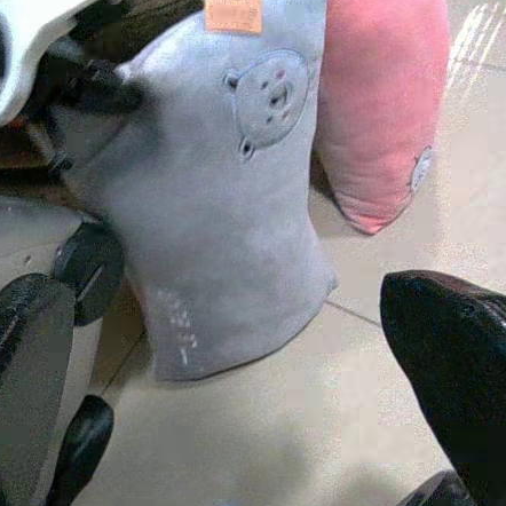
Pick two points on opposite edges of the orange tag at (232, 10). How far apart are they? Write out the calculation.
Actual span ~ 4.3 cm
Opposite edges: (205, 10), (261, 10)
Apparent span = 261 - 205 = 56 px
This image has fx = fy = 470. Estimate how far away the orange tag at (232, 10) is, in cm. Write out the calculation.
Depth = focal length * actual span / apparent span = 470 * 4.3 / 56 = 36.1 cm
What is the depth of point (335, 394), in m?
0.58
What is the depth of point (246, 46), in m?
0.35
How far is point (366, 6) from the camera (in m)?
0.42
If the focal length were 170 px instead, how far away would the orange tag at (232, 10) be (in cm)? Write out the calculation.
Depth = focal length * actual span / apparent span = 170 * 4.3 / 56 = 13.1 cm
